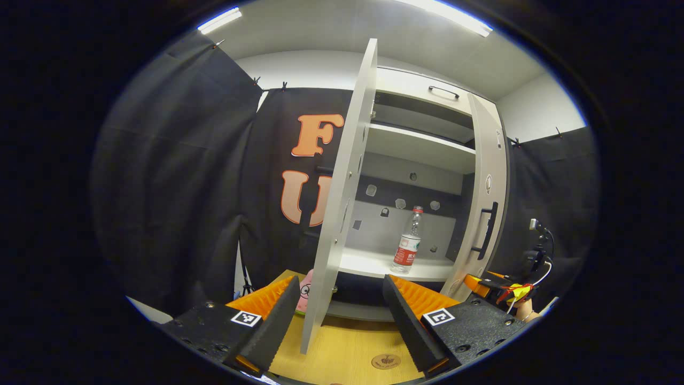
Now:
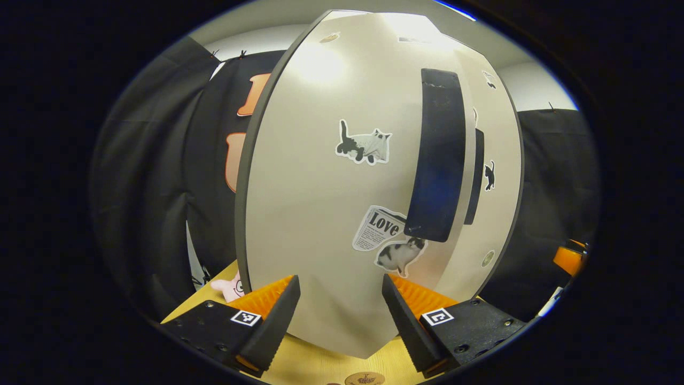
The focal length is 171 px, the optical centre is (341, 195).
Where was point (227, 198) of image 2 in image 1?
[282, 223]
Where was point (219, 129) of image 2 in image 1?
[272, 163]
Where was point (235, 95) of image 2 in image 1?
[284, 132]
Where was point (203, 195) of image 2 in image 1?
[256, 217]
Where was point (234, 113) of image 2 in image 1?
[287, 151]
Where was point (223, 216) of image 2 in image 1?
[273, 236]
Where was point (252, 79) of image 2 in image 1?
[300, 118]
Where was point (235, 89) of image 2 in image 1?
[283, 126]
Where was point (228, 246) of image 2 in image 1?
[274, 260]
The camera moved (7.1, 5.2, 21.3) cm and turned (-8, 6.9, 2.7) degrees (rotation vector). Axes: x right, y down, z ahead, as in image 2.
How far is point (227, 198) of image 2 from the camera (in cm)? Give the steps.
Same point in image 1: (282, 223)
Lens distortion: too large to triangulate
Depth by eye ≈ 65.0 cm
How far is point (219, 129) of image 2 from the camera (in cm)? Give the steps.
Same point in image 1: (272, 163)
Lens distortion: too large to triangulate
Depth by eye ≈ 59.7 cm
